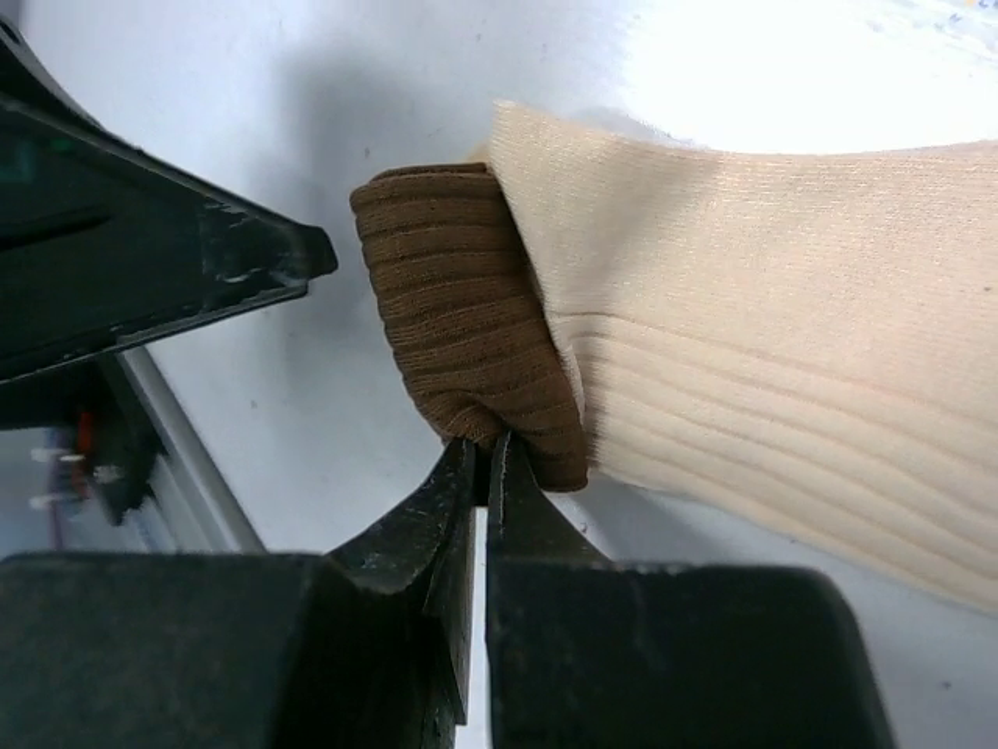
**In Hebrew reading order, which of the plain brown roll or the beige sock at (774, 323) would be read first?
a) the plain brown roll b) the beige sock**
b

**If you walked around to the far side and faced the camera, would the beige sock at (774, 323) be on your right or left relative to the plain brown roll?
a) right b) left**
b

